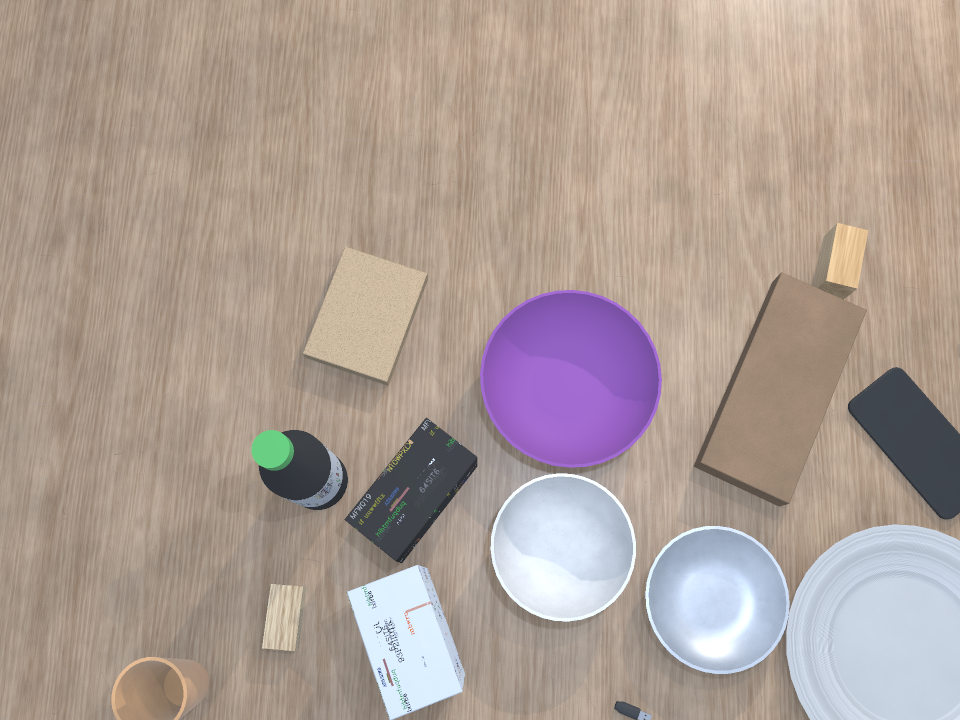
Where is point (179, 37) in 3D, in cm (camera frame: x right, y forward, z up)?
(-34.1, 109.1, 36.6)

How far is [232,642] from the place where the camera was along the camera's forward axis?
940 mm

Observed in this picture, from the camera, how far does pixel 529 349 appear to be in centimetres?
100.0

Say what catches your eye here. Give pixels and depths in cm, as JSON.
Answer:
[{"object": "box", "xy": [366, 315], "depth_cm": 99.5}, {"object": "bottle", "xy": [300, 468], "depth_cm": 80.3}]

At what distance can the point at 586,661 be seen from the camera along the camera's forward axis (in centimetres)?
93.6

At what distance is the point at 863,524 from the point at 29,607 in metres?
0.835

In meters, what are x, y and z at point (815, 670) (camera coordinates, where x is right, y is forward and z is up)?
(0.323, 0.924, -0.299)

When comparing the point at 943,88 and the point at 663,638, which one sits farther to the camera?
the point at 943,88

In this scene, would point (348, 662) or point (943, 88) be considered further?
point (943, 88)

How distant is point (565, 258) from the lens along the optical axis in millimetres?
1031

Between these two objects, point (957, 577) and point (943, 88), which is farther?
point (943, 88)

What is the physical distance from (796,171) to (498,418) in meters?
0.434

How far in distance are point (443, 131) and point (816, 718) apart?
27.96 inches

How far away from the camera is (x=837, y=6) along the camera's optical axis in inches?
43.35

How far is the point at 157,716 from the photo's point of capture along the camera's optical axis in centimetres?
87.3

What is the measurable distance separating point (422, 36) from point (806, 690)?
31.48 inches

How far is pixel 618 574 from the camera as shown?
3.035 feet

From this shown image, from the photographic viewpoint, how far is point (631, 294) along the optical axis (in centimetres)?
102.2
